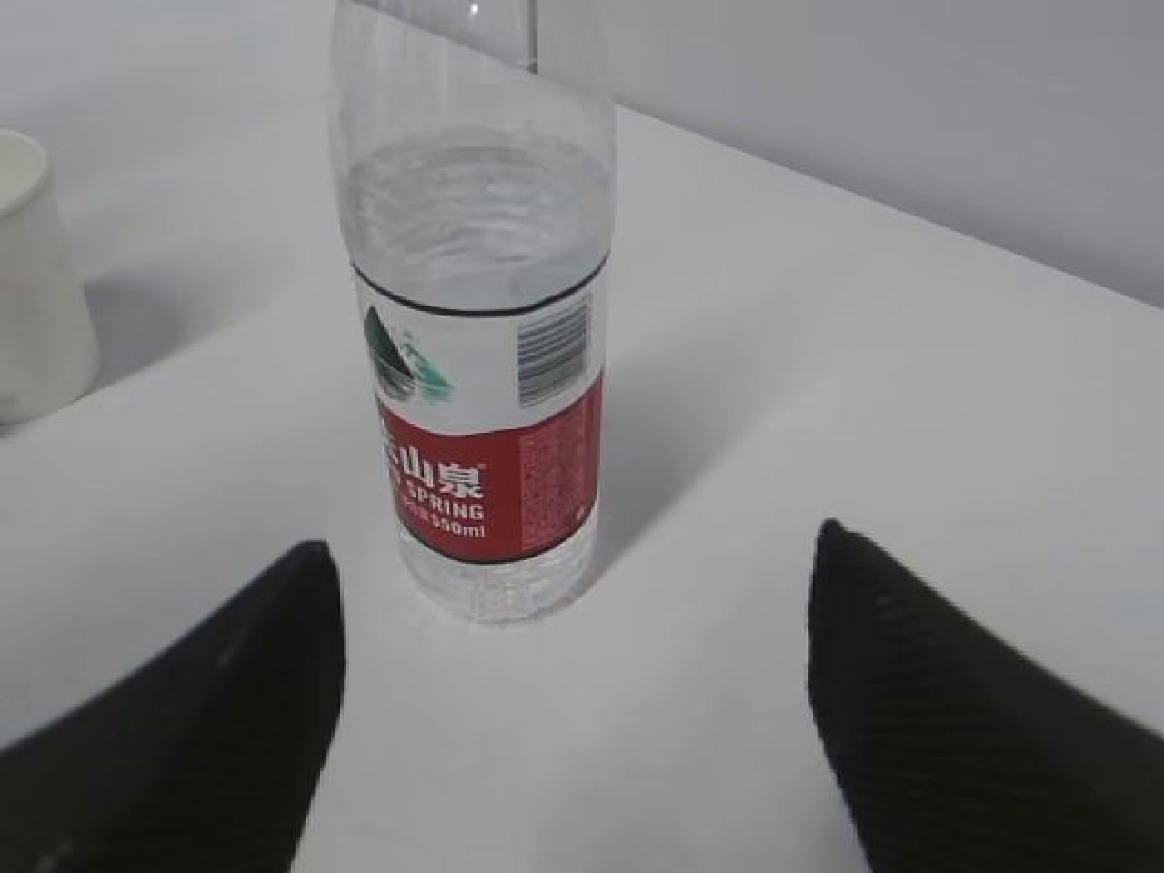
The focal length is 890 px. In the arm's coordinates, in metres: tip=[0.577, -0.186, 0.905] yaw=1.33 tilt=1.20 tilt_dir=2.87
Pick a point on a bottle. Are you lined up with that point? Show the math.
Bottle: pixel (475, 108)
Spot straight below the gripper: below the image
Gap right in the image ≈ -0.020 m
Gap up in the image ≈ 0.091 m
Image right, in the arm's axes = (cos(yaw), sin(yaw)) = (cos(1.33), sin(1.33)) = (0.238, 0.971)
Image up, in the arm's axes = (-sin(yaw), cos(yaw)) = (-0.971, 0.238)
Move = gap right × image right + gap up × image up = -0.020 × (0.238, 0.971) + 0.091 × (-0.971, 0.238) = (-0.093, 0.002) m
Goal = tip + move = (0.577, -0.186) + (-0.093, 0.002) = (0.484, -0.184) m
Distance to move = √((-0.093)² + 0.002²) = 0.093 m
Lined up (within 0.02 m)? 0.093 ≥ 0.02, so no
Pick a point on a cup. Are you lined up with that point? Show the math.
Cup: pixel (50, 355)
Spot straight below the gripper: below the image
Gap right in the image ≈ -0.177 m
Gap up in the image ≈ 0.177 m
Image right, in the arm's axes = (cos(yaw), sin(yaw)) = (cos(1.33), sin(1.33)) = (0.238, 0.971)
Image up, in the arm's axes = (-sin(yaw), cos(yaw)) = (-0.971, 0.238)
Move = gap right × image right + gap up × image up = -0.177 × (0.238, 0.971) + 0.177 × (-0.971, 0.238) = (-0.214, -0.130) m
Goal = tip + move = (0.577, -0.186) + (-0.214, -0.130) = (0.363, -0.316) m
Distance to move = √((-0.214)² + (-0.130)²) = 0.250 m
Lined up (within 0.02 m)? 0.250 ≥ 0.02, so no
